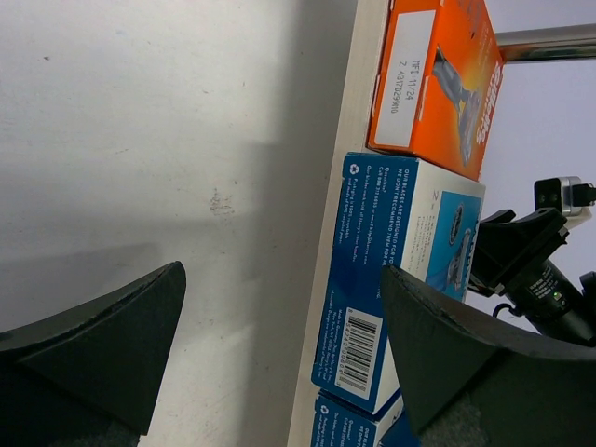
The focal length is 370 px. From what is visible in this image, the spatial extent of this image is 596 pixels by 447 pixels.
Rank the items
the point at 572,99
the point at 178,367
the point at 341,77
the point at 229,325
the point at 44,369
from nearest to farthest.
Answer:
the point at 44,369
the point at 178,367
the point at 229,325
the point at 341,77
the point at 572,99

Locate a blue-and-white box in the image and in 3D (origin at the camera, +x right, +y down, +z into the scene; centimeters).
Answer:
(367, 237), at (3.3, 0.5, 17.1)

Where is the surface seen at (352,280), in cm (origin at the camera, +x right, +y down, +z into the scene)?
(2.7, 2.5, 17.6)

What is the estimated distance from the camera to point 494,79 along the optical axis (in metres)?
0.285

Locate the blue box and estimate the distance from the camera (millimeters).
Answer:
(372, 269), 169 millimeters

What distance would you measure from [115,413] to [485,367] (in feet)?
0.286

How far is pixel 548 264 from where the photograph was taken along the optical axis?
364 millimetres

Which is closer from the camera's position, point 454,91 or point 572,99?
point 454,91

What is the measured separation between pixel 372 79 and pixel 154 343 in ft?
0.479

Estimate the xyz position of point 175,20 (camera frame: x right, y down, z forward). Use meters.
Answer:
(-0.052, -0.089, 0.156)

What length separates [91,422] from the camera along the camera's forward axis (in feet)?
0.267

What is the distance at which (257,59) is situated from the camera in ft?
0.654

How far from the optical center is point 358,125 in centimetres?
17.7

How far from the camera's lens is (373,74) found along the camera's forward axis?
0.172 metres

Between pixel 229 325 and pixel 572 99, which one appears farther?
pixel 572 99

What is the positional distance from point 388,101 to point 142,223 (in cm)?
12.5

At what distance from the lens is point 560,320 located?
1.197 feet

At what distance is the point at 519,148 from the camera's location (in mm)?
687

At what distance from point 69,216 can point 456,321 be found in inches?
5.34
